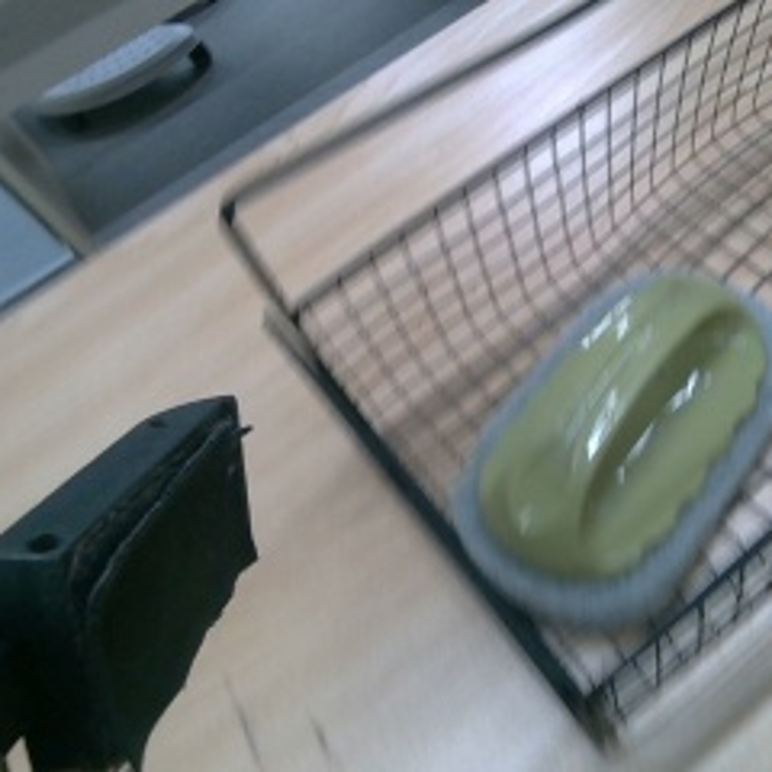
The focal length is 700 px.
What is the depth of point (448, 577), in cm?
24.3
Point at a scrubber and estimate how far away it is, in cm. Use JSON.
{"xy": [625, 435], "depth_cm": 20.9}
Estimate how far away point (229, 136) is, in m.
1.528
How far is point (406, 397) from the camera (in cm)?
28.6
